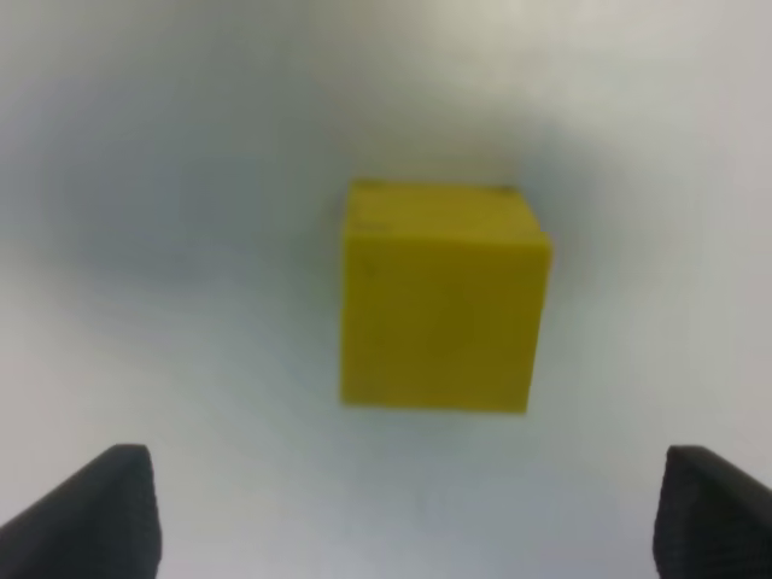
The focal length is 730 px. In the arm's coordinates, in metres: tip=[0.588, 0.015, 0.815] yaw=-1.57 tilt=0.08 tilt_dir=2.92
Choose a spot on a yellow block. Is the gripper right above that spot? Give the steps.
Yellow block: pixel (440, 294)
Spot straight below the gripper: (410, 389)
Error right in the image ~ 0.006 m
Error up in the image ~ 0.021 m
Image right, in the arm's axes = (cos(yaw), sin(yaw)) = (cos(-1.57), sin(-1.57)) = (0.001, -1.000)
Image up, in the arm's axes = (-sin(yaw), cos(yaw)) = (1.000, 0.001)
Move = error right * image right + error up * image up = 0.006 * (0.001, -1.000) + 0.021 * (1.000, 0.001) = (0.021, -0.006) m
Target = tip + move = (0.588, 0.015) + (0.021, -0.006) = (0.609, 0.009) m
Distance to move = sqrt(0.021**2 + (-0.006)**2) = 0.022 m
Lined up (within 0.02 m)? 0.022 >= 0.02, so no
